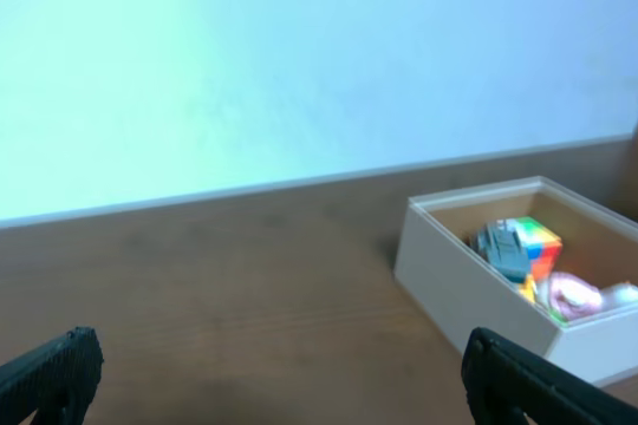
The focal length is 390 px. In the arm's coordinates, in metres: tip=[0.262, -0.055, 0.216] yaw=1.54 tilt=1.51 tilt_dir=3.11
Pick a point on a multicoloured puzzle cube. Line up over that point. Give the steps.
Multicoloured puzzle cube: at (541, 242)
Where the gripper would land: below the image
Offset right in the image: about 0.300 m
Offset up in the image: about 0.290 m
Image right, in the arm's axes = (cos(yaw), sin(yaw)) = (cos(1.54), sin(1.54)) = (0.031, 1.000)
Image up, in the arm's axes = (-sin(yaw), cos(yaw)) = (-1.000, 0.031)
Move = offset right * image right + offset up * image up = 0.300 * (0.031, 1.000) + 0.290 * (-1.000, 0.031) = (-0.281, 0.309) m
Goal = tip + move = (0.262, -0.055) + (-0.281, 0.309) = (-0.019, 0.254) m
Length of the move = sqrt((-0.281)^2 + 0.309^2) = 0.418 m
Lined up already (within 0.02 m)? 0.418 >= 0.02, so no
